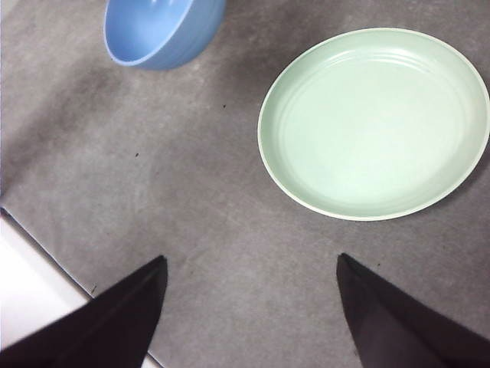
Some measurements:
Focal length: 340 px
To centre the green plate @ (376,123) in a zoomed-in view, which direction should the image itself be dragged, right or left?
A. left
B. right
A. left

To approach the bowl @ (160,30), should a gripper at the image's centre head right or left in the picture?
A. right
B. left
B. left

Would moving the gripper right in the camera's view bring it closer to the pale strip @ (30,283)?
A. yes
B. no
B. no

